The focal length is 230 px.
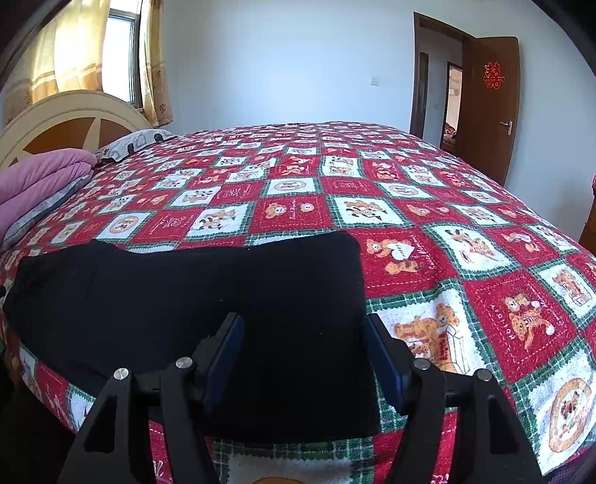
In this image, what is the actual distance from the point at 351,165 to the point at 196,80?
7.726ft

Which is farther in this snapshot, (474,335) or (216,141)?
(216,141)

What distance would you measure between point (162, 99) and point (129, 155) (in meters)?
0.94

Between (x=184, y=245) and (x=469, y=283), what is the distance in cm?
29.1

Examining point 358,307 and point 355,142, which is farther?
point 355,142

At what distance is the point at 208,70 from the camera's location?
1.77 meters

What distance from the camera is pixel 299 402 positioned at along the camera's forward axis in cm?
9.7

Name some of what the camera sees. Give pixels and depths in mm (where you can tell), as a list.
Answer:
- cream headboard (70, 118)
- black pants (193, 310): 130 mm
- pink folded quilt (39, 182)
- patterned pillow (133, 143): 948 mm
- brown door (490, 107)

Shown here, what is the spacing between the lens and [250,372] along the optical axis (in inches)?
4.27

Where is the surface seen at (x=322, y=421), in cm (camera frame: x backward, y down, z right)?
(-9.1, 9.1, 1.2)

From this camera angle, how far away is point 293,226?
25.5 cm

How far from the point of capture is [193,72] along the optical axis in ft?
5.75

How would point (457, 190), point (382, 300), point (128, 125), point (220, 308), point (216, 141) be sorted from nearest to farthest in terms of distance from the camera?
point (220, 308)
point (382, 300)
point (457, 190)
point (216, 141)
point (128, 125)

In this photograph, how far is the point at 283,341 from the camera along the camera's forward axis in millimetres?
119

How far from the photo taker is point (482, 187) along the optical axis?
1.371ft

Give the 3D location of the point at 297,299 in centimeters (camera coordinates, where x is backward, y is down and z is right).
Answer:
(-13.6, 3.5, 0.0)

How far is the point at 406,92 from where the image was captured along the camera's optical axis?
188.1 centimetres

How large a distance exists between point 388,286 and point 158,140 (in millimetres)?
1515
